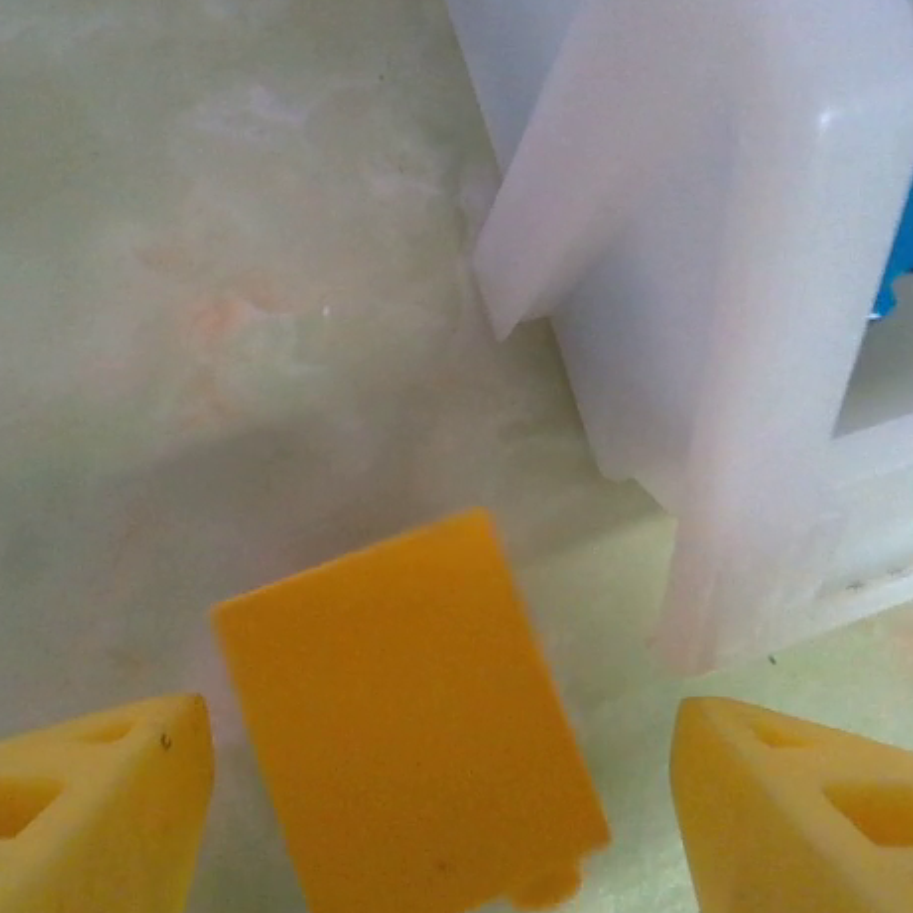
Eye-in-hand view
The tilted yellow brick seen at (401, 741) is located 1.5 centimetres from the end effector's fingertips.
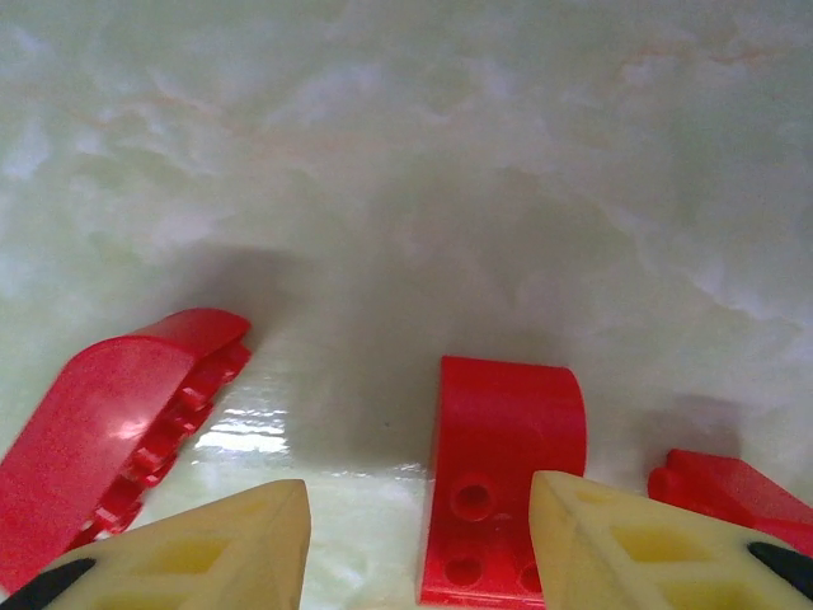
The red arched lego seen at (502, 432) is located 2.3 centimetres from the end effector's fingertips.
